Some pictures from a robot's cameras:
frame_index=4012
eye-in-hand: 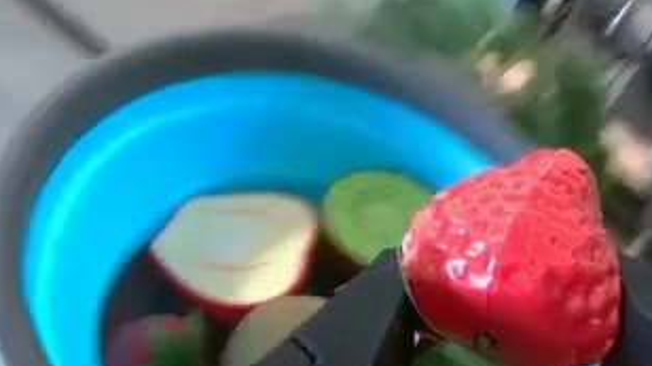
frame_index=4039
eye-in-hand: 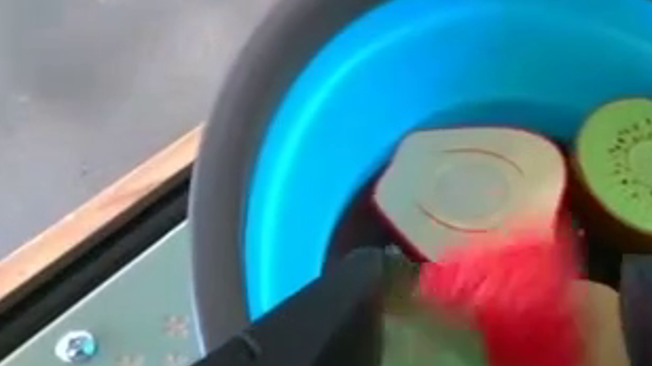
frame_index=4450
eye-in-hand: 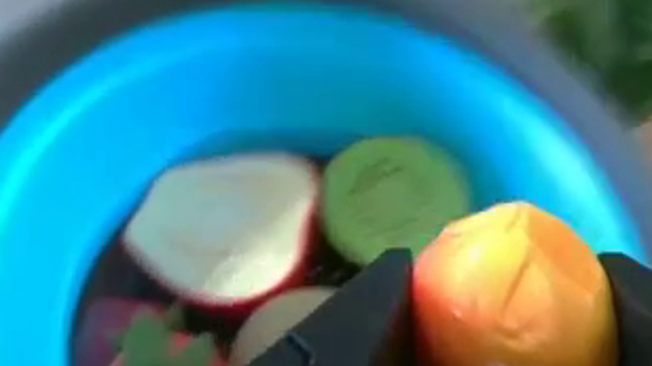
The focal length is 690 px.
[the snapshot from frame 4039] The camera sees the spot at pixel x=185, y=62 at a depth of one hundred fifty-one centimetres.
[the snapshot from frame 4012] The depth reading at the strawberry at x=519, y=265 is eight centimetres.
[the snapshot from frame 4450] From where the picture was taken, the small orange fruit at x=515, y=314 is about nine centimetres away.
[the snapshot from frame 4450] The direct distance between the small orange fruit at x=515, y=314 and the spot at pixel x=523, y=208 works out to two centimetres.
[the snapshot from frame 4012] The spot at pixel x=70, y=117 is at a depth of twenty-two centimetres.
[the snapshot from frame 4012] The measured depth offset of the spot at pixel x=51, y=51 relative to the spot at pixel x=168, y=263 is one hundred sixty-two centimetres.
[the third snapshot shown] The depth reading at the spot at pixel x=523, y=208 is ten centimetres.
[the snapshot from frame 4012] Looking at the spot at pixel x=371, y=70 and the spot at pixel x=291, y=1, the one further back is the spot at pixel x=291, y=1.
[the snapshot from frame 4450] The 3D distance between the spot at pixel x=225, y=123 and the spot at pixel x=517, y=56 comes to ten centimetres.
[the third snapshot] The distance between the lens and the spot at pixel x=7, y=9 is one hundred sixty centimetres.
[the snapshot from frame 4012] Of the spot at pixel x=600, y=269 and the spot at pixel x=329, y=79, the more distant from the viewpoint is the spot at pixel x=329, y=79.
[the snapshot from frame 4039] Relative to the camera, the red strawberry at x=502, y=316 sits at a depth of fifteen centimetres.
